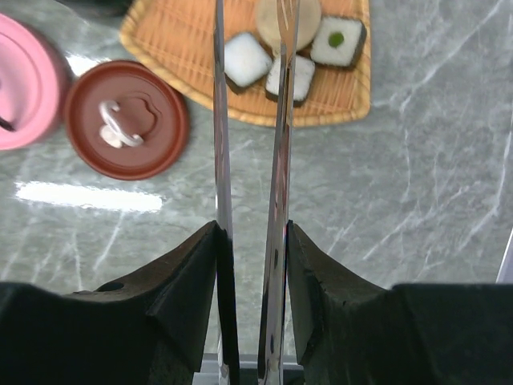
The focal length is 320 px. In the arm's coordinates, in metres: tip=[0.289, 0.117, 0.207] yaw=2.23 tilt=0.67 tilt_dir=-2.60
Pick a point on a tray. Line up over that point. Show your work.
Tray: pixel (185, 48)
Going straight down, the gripper lands at: (242, 170)
Error right in the picture ≈ -0.051 m
Error up in the picture ≈ 0.118 m
Picture right, in the arm's axes = (cos(yaw), sin(yaw)) = (cos(2.23), sin(2.23)) = (-0.612, 0.790)
Picture up, in the arm's axes = (-sin(yaw), cos(yaw)) = (-0.790, -0.612)
Move = error right × picture right + error up × picture up = -0.051 × (-0.612, 0.790) + 0.118 × (-0.790, -0.612) = (-0.062, -0.113) m
New position = tip + move = (0.289, 0.117) + (-0.062, -0.113) = (0.227, 0.004) m
Distance to move = √((-0.062)² + (-0.113)²) = 0.129 m
Already lined up (within 0.02 m)? 0.129 ≥ 0.02, so no
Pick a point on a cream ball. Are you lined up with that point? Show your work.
Cream ball: pixel (309, 16)
Going straight down, the gripper lands at: (242, 170)
Error right in the picture ≈ 0.058 m
Error up in the picture ≈ 0.141 m
Picture right, in the arm's axes = (cos(yaw), sin(yaw)) = (cos(2.23), sin(2.23)) = (-0.612, 0.790)
Picture up, in the arm's axes = (-sin(yaw), cos(yaw)) = (-0.790, -0.612)
Move = error right × picture right + error up × picture up = 0.058 × (-0.612, 0.790) + 0.141 × (-0.790, -0.612) = (-0.147, -0.040) m
New position = tip + move = (0.289, 0.117) + (-0.147, -0.040) = (0.142, 0.077) m
Distance to move = √((-0.147)² + (-0.040)²) = 0.152 m
Lined up (within 0.02 m)? 0.152 ≥ 0.02, so no
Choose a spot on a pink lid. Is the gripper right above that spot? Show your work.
Pink lid: pixel (20, 80)
Going straight down, the gripper lands at: (242, 170)
Error right in the picture ≈ -0.201 m
Error up in the picture ≈ 0.089 m
Picture right, in the arm's axes = (cos(yaw), sin(yaw)) = (cos(2.23), sin(2.23)) = (-0.612, 0.790)
Picture up, in the arm's axes = (-sin(yaw), cos(yaw)) = (-0.790, -0.612)
Move = error right × picture right + error up × picture up = -0.201 × (-0.612, 0.790) + 0.089 × (-0.790, -0.612) = (0.053, -0.213) m
New position = tip + move = (0.289, 0.117) + (0.053, -0.213) = (0.342, -0.096) m
Distance to move = √(0.053² + (-0.213)²) = 0.219 m
Lined up (within 0.02 m)? 0.219 ≥ 0.02, so no
